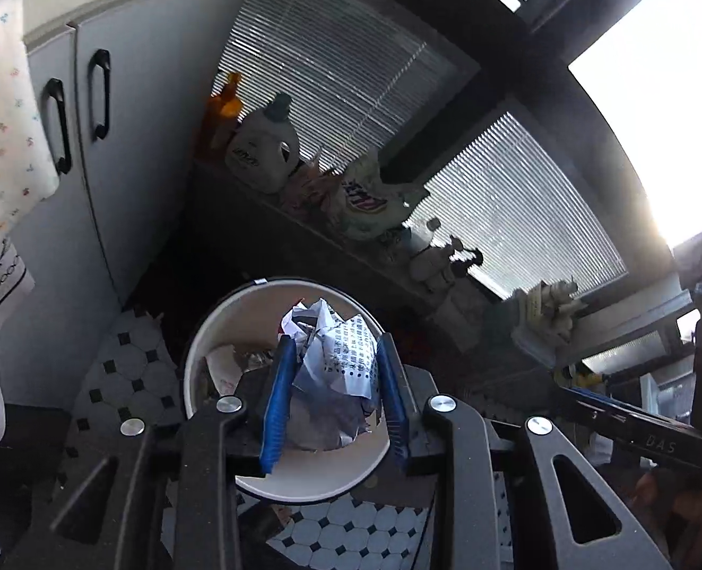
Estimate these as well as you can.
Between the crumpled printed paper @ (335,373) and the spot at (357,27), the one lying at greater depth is the spot at (357,27).
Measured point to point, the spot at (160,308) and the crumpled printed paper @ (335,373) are 95.9 centimeters apart.
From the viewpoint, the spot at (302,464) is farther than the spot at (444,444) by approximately 30.2 centimeters.
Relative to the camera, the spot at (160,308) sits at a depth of 87.4 centimeters.
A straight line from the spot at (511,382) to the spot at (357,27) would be 133.3 centimeters long.
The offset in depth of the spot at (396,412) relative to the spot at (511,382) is -112.7 centimeters.
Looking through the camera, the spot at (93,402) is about 66.3 centimeters away.
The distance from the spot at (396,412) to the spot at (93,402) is 98.5 centimeters.
